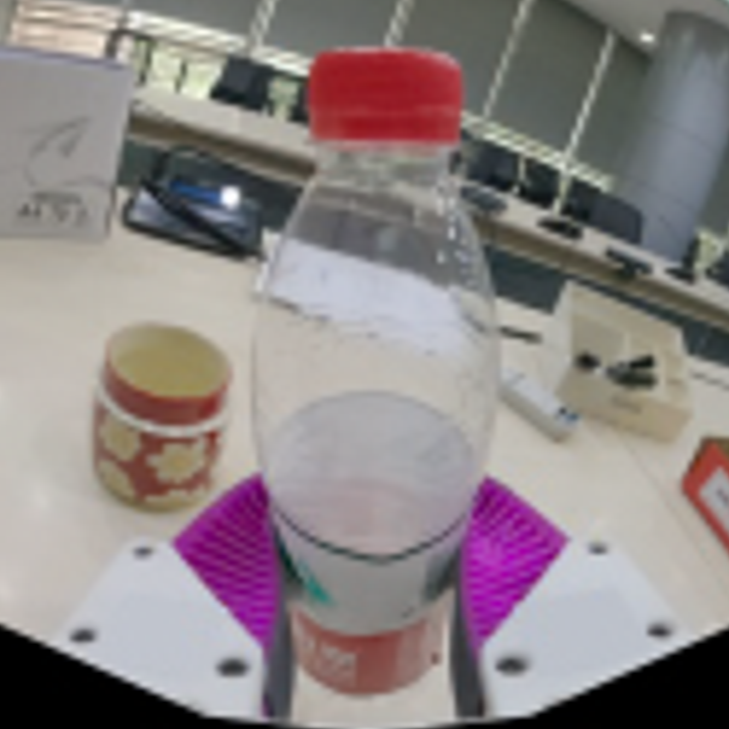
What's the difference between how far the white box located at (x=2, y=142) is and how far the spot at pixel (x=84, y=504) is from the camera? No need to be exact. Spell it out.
Fourteen centimetres.
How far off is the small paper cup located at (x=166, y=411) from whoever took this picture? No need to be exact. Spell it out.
Twenty-six centimetres.
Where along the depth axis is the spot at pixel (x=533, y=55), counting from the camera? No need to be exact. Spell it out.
Four hundred eighty-three centimetres.
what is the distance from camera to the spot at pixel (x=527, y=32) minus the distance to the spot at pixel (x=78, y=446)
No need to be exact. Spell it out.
Four hundred thirty-four centimetres.
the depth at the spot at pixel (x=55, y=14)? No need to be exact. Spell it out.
Three hundred forty-one centimetres.
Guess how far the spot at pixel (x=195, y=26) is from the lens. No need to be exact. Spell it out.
Three hundred ninety-two centimetres.
